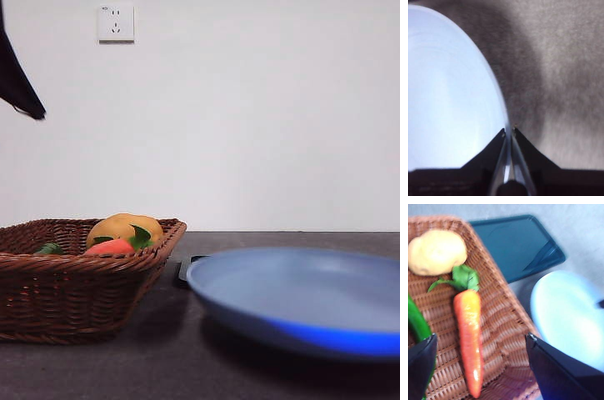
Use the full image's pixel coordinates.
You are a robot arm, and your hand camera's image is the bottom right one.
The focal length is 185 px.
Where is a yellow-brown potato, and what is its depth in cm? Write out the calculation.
Location: (436, 252)
Endpoints: (435, 229), (435, 275)
Span in the image = 275 - 229 = 46 px
Physical span ≈ 7.0 cm
Depth = focal length * physical span / span in the image = 185 * 7.0 / 46 = 28.2 cm
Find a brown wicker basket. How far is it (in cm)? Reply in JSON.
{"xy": [503, 314], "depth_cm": 28.2}
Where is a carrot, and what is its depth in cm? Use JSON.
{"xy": [468, 338], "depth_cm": 25.4}
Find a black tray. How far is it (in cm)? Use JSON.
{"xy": [516, 244], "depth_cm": 43.7}
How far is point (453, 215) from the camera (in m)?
0.411
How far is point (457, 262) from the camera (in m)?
0.292
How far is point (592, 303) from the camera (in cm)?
41.4
